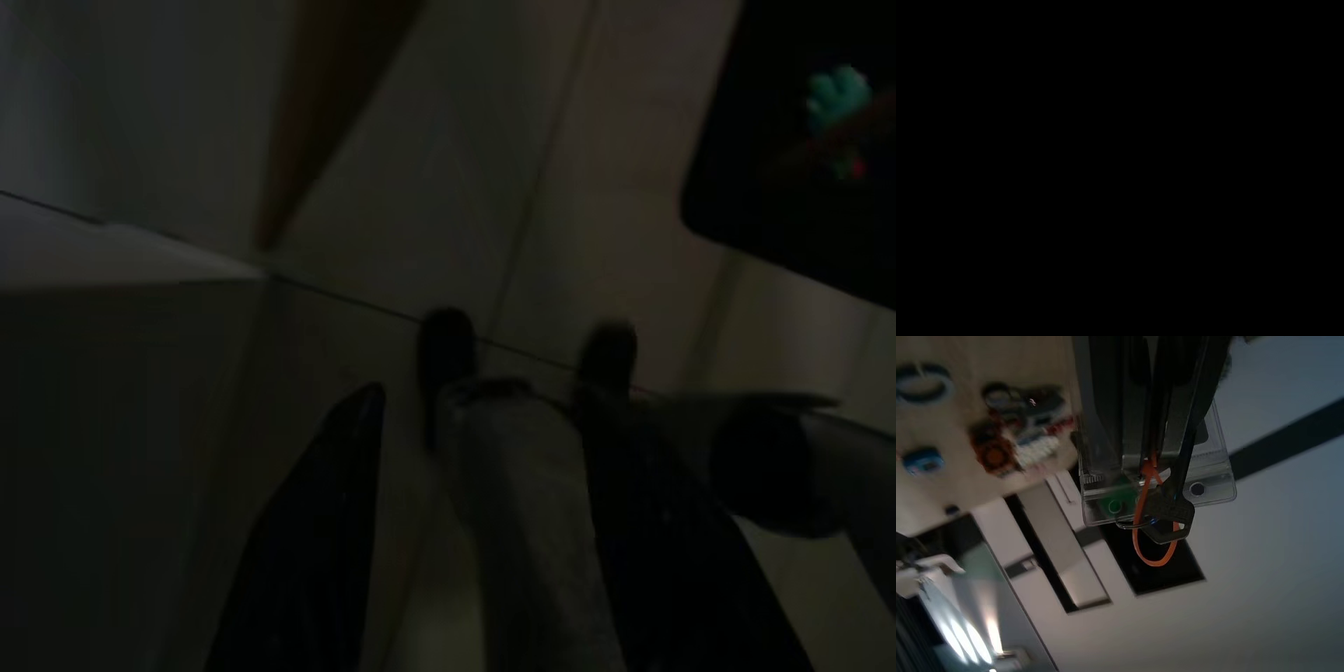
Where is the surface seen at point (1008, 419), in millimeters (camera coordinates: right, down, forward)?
(-215, -173, 529)

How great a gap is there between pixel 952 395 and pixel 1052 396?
17.9 centimetres

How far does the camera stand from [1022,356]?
1.264 ft

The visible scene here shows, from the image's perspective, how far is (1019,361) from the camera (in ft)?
1.291

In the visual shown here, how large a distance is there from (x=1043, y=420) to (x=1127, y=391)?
509 mm

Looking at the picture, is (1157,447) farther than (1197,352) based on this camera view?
Yes

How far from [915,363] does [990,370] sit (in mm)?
92

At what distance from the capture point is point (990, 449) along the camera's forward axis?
0.531 m

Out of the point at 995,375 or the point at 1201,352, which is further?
the point at 995,375

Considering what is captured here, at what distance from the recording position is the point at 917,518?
34.30 inches

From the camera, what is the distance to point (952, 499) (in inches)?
33.84

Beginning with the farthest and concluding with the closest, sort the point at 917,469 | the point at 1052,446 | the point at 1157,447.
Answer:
the point at 1052,446
the point at 917,469
the point at 1157,447

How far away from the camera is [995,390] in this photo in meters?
0.427

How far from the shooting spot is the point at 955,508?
951 millimetres

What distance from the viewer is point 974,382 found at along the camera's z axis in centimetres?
38.9

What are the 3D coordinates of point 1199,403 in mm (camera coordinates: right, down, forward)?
(20, -27, 71)

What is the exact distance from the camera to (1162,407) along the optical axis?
7.2 cm

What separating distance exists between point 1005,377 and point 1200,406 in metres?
0.428

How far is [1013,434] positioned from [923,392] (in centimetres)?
25.3

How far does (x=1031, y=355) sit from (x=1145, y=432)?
396mm

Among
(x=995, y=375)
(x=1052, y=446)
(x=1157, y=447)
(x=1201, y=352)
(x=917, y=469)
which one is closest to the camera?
(x=1201, y=352)

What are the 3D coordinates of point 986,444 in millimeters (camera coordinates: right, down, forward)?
(-256, -125, 528)
